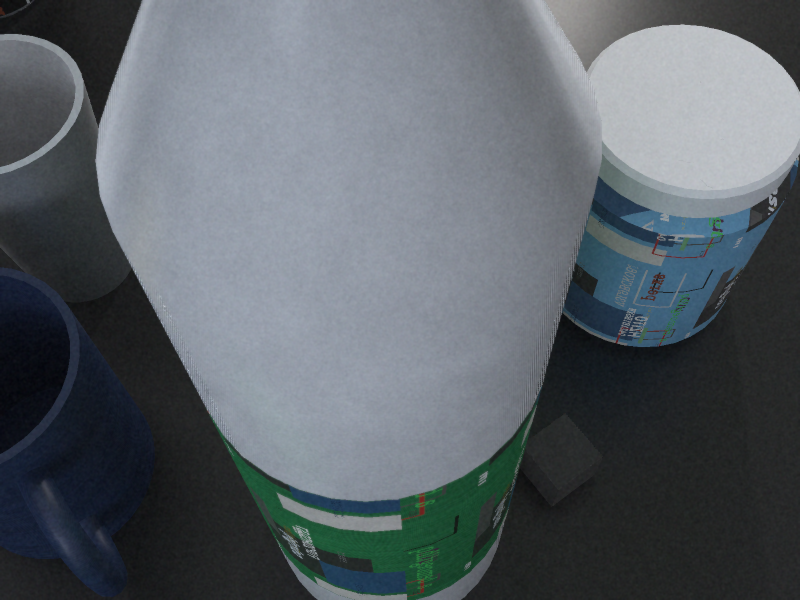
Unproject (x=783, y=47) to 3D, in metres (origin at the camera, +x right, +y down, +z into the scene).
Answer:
(0.194, -0.128, 0.479)

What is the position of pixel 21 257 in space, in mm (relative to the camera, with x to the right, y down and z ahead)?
(-151, -17, 377)

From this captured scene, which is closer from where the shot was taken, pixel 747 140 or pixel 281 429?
pixel 281 429

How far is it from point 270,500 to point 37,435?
3.48 inches

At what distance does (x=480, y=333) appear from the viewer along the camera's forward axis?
0.15 m

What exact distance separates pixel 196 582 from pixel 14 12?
319 millimetres

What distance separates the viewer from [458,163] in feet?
0.43

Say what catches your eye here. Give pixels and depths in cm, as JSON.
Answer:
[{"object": "block", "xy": [559, 459], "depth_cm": 35.4}, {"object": "cup", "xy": [54, 178], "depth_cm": 33.6}]

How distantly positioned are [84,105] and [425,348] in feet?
0.77

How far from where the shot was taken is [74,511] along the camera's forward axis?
1.089 feet

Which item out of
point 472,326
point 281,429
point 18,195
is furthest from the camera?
point 18,195

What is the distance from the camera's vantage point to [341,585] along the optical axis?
298mm

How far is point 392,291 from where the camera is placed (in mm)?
139

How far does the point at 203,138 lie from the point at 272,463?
0.09 metres

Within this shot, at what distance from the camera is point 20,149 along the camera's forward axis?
39.2 centimetres

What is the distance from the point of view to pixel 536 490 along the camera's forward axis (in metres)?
0.37

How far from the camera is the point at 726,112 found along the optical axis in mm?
319

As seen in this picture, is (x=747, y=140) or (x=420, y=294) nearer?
(x=420, y=294)
